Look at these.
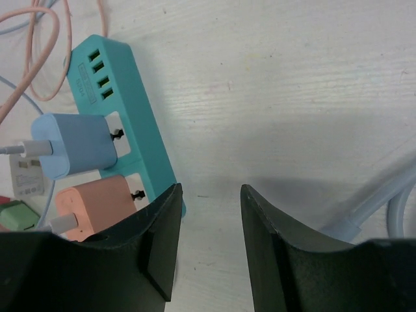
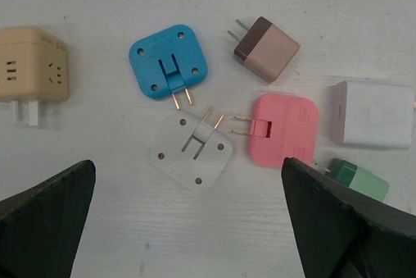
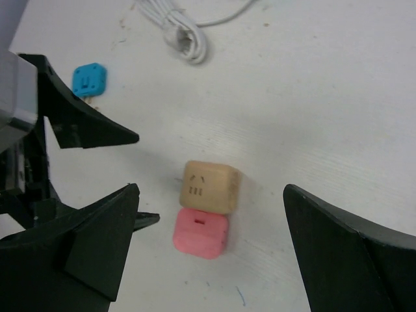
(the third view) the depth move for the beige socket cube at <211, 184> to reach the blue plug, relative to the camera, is farther
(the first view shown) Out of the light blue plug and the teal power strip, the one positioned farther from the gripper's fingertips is the teal power strip.
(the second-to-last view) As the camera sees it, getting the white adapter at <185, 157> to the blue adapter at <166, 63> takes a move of 2 centimeters left, 8 centimeters up and 0 centimeters forward.
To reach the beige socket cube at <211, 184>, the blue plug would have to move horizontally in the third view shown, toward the right.
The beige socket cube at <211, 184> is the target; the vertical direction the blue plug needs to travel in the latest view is down.
